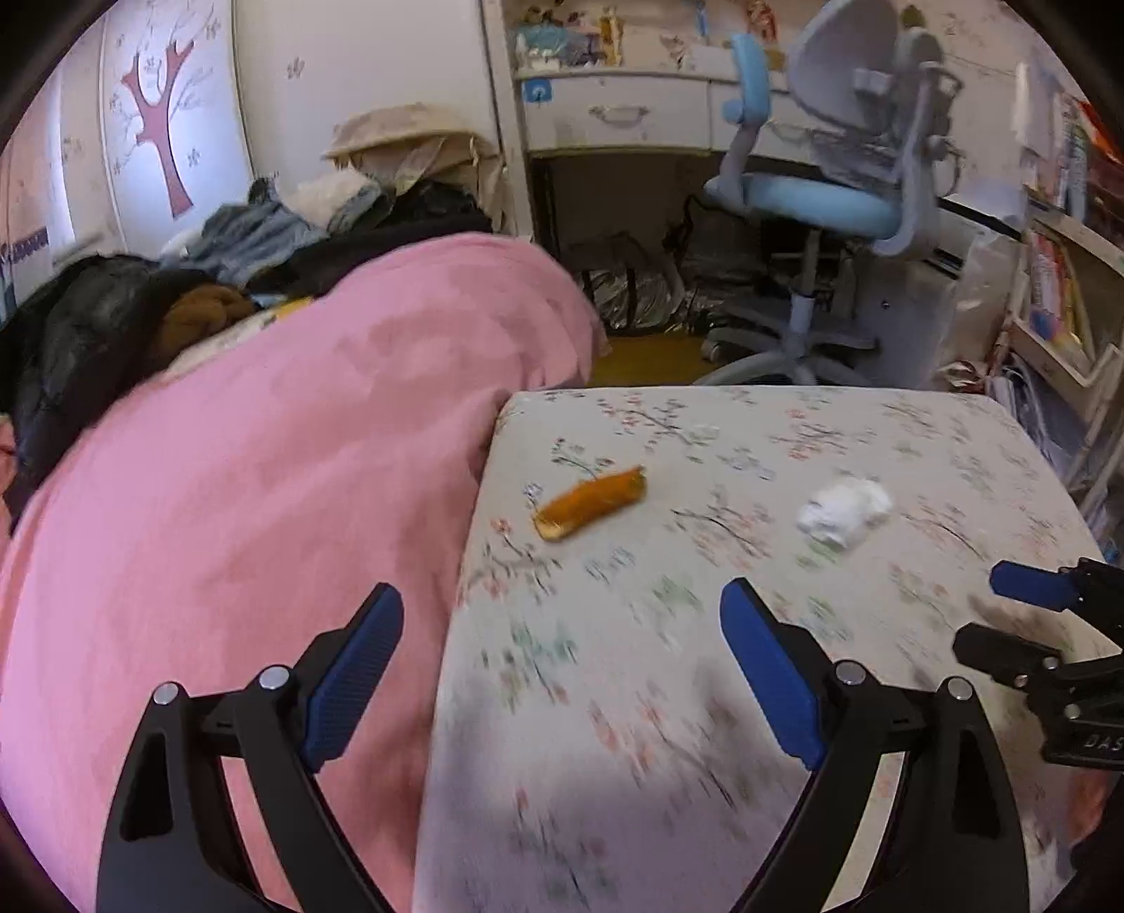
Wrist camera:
**From the camera's view, the space between the orange wrapper and the crumpled white tissue lies on which side of the orange wrapper, right or left?
A) right
B) left**
A

**Of the two ends of the x-interval covering the orange wrapper and the crumpled white tissue, which, left or right, is set by the crumpled white tissue?
A) right
B) left**
A

